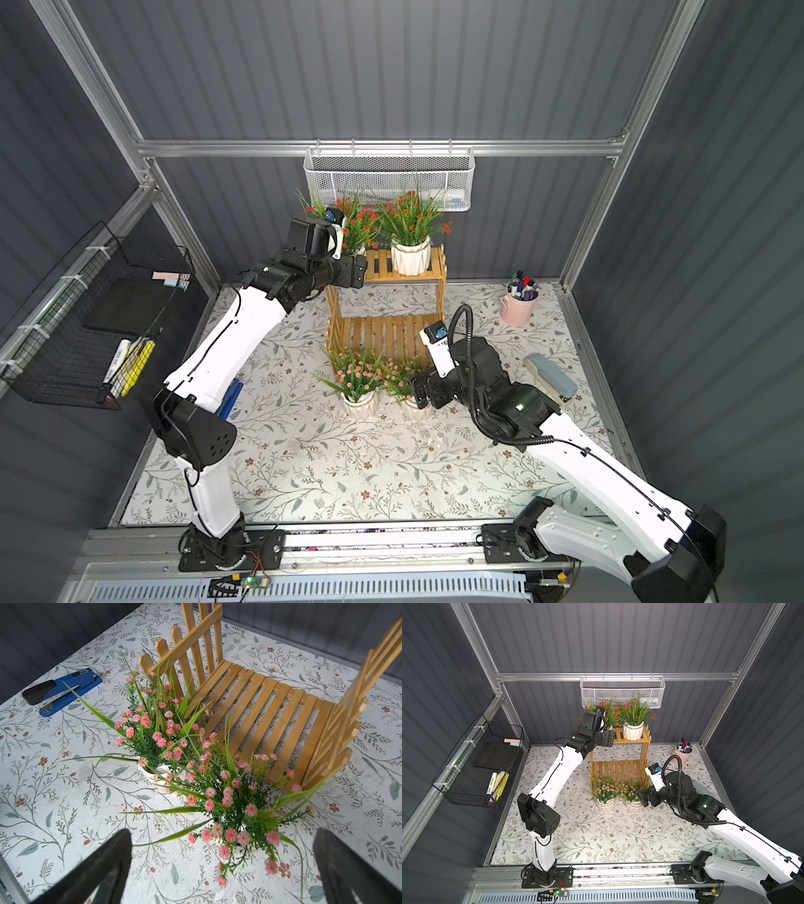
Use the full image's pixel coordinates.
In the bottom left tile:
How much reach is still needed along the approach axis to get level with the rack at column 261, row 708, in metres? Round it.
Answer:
0.33 metres
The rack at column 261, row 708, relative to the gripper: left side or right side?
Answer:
right
